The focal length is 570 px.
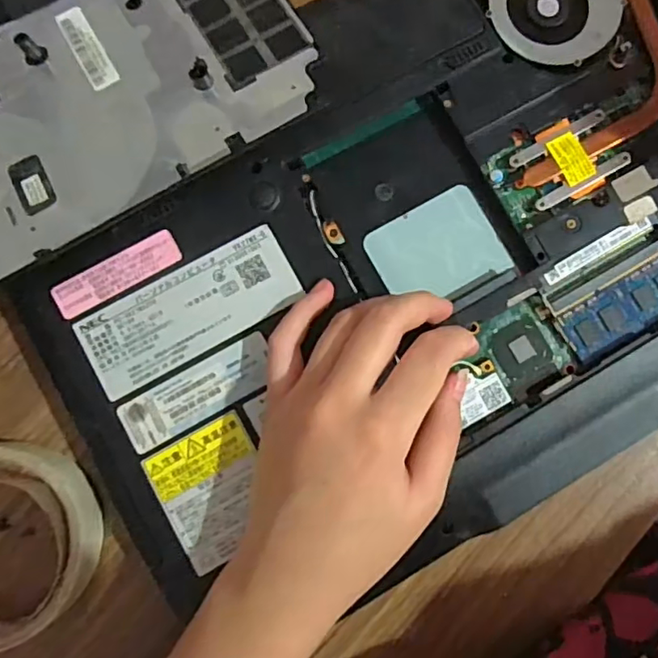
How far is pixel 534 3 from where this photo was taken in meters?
0.269

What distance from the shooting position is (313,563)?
217 mm

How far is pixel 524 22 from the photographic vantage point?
0.883ft

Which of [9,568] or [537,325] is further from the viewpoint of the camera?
[9,568]

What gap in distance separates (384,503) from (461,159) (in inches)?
6.62

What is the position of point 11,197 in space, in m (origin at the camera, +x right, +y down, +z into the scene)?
(-0.137, -0.060, 0.274)

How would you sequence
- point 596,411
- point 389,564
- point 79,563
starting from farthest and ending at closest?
point 79,563, point 596,411, point 389,564

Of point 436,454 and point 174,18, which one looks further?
point 174,18

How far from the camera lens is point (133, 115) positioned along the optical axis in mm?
277

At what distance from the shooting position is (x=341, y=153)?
0.925 feet

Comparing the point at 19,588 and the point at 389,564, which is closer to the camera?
the point at 389,564

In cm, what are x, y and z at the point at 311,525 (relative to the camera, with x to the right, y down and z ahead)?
(-0.4, 7.0, 21.4)

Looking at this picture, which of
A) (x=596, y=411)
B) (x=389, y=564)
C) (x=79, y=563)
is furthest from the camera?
(x=79, y=563)

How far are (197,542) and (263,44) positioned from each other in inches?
9.05

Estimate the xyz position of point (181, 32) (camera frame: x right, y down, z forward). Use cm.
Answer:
(-7.0, -14.6, 28.5)

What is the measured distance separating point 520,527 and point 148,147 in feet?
0.842

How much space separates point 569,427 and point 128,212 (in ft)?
0.730

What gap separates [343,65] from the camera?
0.884ft

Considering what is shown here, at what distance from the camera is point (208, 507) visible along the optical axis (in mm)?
263

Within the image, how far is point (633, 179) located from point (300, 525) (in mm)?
219

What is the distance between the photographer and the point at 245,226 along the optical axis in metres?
0.271

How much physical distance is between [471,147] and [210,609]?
0.750ft

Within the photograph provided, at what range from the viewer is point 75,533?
0.941 feet
